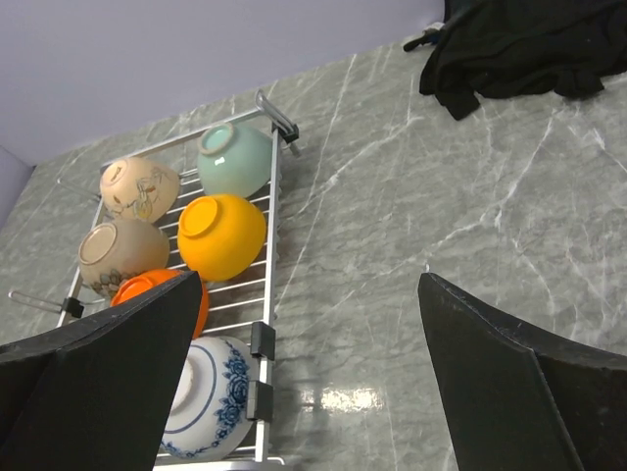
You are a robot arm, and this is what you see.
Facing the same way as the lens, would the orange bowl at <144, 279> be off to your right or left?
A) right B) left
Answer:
B) left
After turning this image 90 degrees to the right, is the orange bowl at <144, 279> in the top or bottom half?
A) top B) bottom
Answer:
A) top
